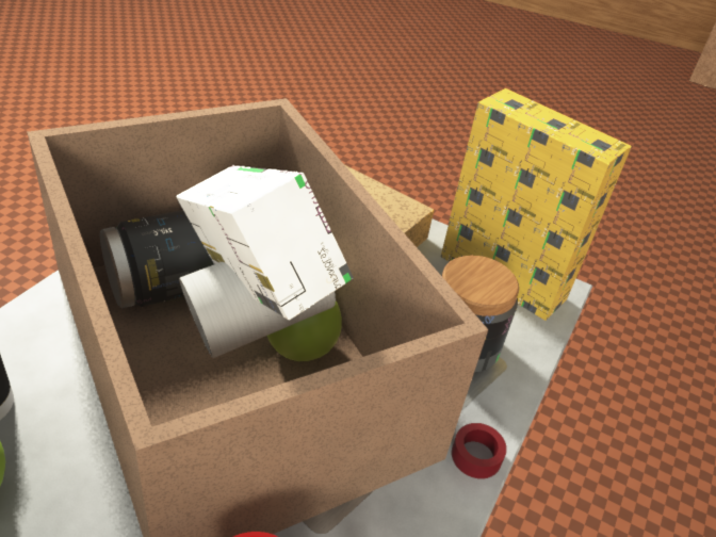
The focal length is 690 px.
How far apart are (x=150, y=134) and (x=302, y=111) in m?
2.02

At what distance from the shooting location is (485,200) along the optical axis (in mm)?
763

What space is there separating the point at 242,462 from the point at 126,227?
312mm

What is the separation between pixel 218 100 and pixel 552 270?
213.8 centimetres

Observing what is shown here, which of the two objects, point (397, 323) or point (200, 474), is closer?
point (200, 474)

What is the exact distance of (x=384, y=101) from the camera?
279.6cm

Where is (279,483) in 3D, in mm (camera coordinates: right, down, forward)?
(-58, 159, 509)

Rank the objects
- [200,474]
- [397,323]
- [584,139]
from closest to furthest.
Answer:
[200,474] → [397,323] → [584,139]

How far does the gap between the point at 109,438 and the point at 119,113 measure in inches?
82.86

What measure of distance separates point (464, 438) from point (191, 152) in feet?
1.32

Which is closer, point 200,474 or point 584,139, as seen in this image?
point 200,474

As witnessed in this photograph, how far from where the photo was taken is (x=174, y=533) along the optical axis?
0.48 meters

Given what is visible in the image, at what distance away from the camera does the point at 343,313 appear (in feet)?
2.37

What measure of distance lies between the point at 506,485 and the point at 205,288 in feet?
3.69

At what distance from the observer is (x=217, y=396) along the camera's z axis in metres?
0.65

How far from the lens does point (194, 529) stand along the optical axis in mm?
492

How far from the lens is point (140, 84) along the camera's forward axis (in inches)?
104.91

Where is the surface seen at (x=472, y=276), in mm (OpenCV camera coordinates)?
(113, 8, 674)

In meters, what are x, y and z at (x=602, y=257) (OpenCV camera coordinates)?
(0.780, -0.036, 2.157)

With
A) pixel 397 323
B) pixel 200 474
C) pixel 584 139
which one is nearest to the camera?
pixel 200 474

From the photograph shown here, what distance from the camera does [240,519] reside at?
51.4cm

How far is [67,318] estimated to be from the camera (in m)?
0.71
